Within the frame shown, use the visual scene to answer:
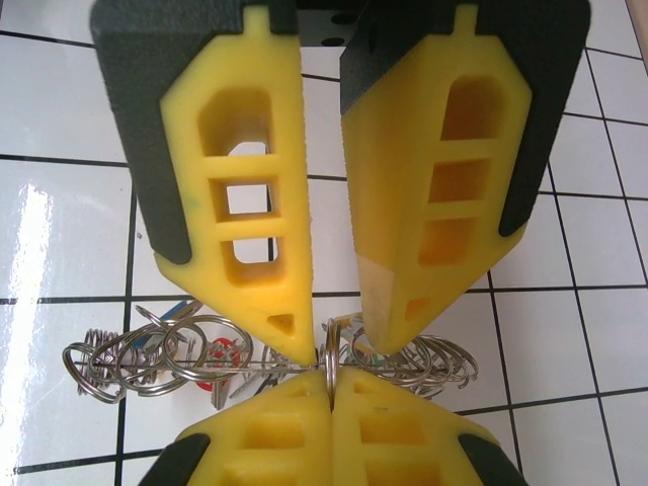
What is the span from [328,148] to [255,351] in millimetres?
182

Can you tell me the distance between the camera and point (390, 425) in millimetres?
71

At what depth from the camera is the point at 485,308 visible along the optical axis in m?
0.355

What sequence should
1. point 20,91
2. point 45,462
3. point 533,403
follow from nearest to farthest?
1. point 45,462
2. point 20,91
3. point 533,403

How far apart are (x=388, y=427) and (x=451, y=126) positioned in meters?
0.056

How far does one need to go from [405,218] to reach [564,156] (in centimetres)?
45.2

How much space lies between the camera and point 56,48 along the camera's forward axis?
30.3 centimetres

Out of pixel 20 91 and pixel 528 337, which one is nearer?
pixel 20 91

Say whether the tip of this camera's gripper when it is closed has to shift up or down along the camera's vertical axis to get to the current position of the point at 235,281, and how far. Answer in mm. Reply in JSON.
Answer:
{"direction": "up", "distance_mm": 28}

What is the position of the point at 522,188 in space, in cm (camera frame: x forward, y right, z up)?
(7.1, 3.5, 1.0)

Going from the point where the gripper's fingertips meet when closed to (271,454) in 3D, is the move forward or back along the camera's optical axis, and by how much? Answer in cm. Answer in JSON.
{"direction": "back", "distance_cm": 3.4}

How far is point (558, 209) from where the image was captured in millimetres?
413

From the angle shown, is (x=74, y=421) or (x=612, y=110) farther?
(x=612, y=110)

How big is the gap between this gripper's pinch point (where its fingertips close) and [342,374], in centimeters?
1.0

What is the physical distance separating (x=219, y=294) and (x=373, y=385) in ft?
0.119

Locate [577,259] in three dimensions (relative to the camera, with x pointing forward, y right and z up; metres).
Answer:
(0.402, 0.257, -0.013)

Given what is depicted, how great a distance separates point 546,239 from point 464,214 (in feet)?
1.247

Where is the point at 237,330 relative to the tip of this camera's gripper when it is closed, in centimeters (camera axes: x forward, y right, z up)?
(16.7, -5.8, -2.0)

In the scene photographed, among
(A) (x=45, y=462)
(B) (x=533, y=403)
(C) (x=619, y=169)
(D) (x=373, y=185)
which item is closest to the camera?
(D) (x=373, y=185)

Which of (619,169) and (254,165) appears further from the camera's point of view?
(619,169)

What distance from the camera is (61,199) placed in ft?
0.909

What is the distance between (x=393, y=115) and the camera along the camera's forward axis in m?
0.071

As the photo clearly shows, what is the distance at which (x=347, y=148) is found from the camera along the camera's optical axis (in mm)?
105

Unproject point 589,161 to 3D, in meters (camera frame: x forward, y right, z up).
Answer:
(0.444, 0.298, 0.096)

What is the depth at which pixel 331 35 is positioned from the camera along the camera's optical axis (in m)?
0.101

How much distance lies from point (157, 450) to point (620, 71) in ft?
2.128

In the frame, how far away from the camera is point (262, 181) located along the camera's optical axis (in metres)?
0.067
